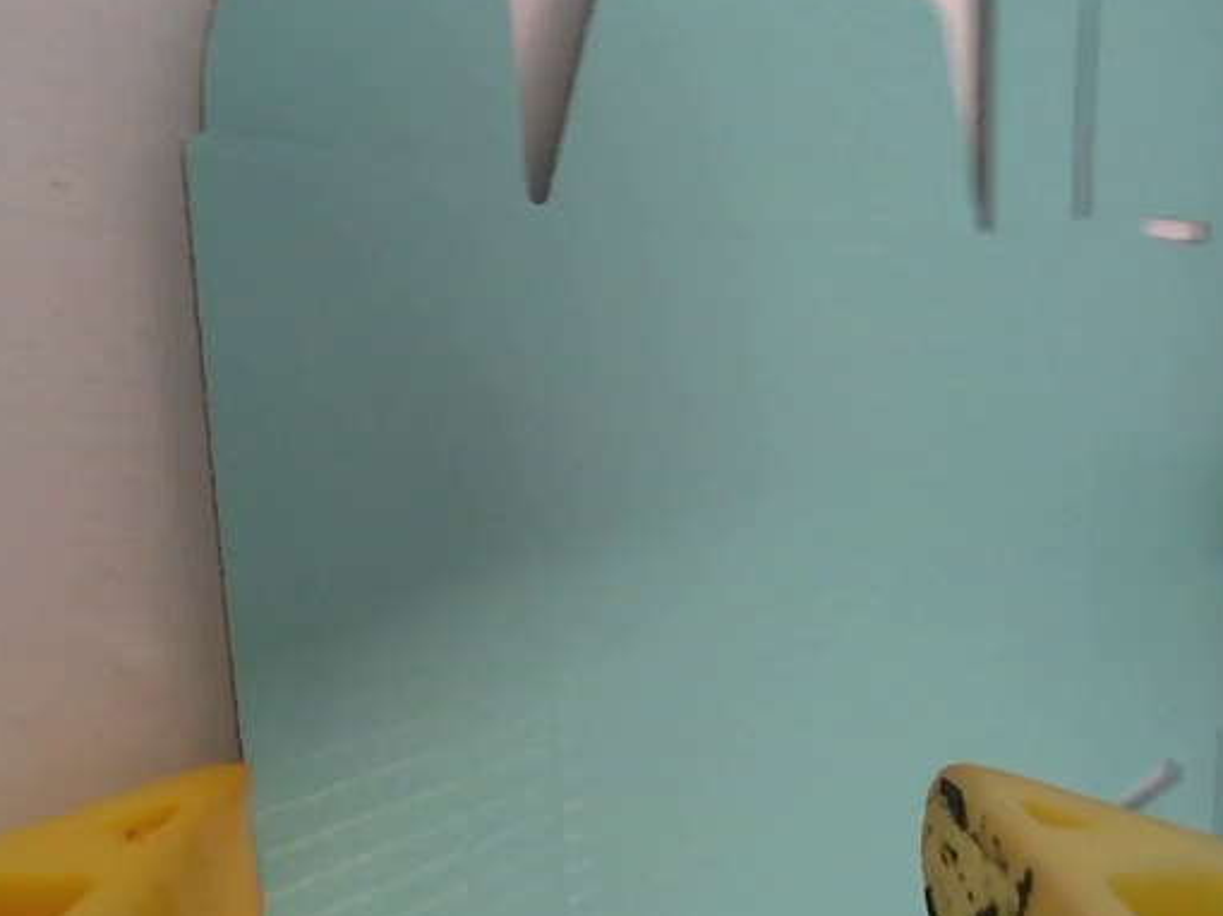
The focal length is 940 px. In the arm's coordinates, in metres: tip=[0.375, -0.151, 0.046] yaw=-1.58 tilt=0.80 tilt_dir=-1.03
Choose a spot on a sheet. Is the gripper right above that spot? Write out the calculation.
Sheet: at (746, 495)
Spot straight below the gripper: (462, 741)
Gap right in the picture ≈ 0.050 m
Gap up in the picture ≈ 0.026 m
Picture right, in the arm's axes = (cos(yaw), sin(yaw)) = (cos(-1.58), sin(-1.58)) = (-0.009, -1.000)
Picture up, in the arm's axes = (-sin(yaw), cos(yaw)) = (1.000, -0.009)
Move = gap right * picture right + gap up * picture up = 0.050 * (-0.009, -1.000) + 0.026 * (1.000, -0.009) = (0.026, -0.050) m
Target = tip + move = (0.375, -0.151) + (0.026, -0.050) = (0.401, -0.201) m
Length of the move = sqrt(0.026^2 + (-0.050)^2) = 0.056 m
Lined up (within 0.02 m)? 0.056 >= 0.02, so no
